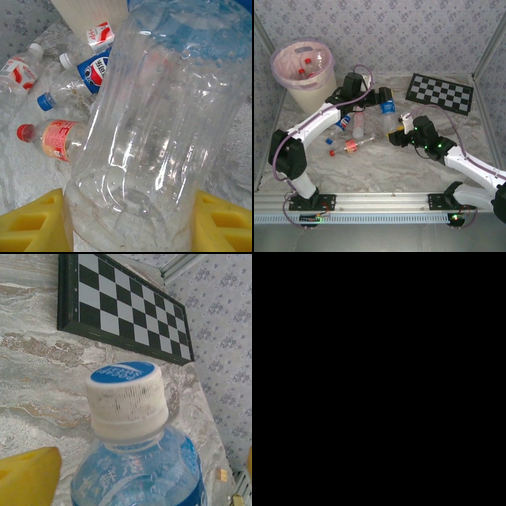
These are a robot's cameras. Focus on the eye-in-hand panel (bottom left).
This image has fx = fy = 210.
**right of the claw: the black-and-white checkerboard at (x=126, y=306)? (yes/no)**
no

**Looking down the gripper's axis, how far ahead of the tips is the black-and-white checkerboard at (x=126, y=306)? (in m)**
about 0.376 meters

